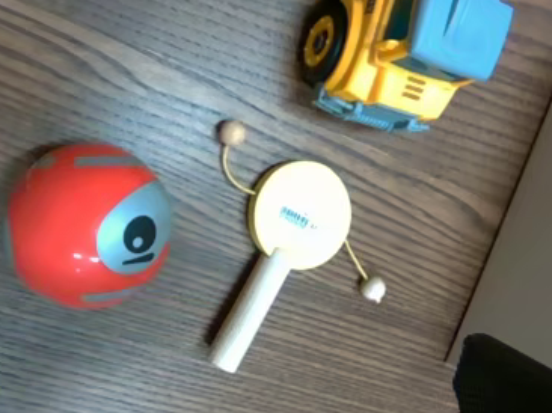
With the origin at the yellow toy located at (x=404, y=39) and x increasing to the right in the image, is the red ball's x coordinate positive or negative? negative
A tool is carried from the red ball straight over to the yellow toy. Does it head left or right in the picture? right
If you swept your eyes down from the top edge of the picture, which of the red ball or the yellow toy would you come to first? the yellow toy
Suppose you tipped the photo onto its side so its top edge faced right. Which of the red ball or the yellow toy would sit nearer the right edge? the yellow toy
